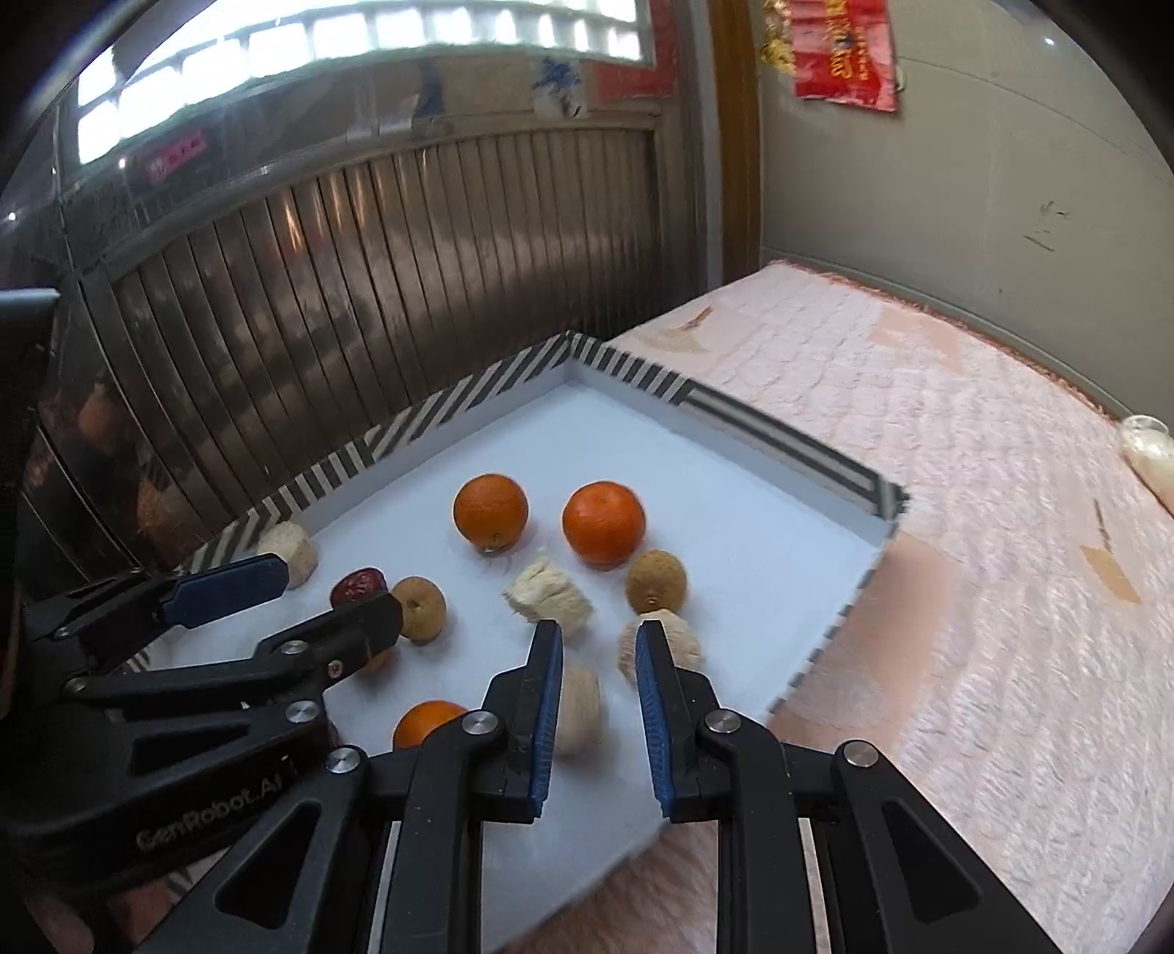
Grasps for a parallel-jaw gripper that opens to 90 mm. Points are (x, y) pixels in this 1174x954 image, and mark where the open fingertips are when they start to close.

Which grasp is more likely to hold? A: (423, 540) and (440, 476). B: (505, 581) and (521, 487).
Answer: B

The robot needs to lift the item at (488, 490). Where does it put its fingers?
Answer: [[422, 559], [570, 500]]

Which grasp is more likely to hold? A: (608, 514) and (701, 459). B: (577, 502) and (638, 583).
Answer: B

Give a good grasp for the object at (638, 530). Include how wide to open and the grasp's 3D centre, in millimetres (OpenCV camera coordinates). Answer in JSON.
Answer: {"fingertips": [[566, 608], [635, 484]], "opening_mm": 73, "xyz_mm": [6, 8, 190]}

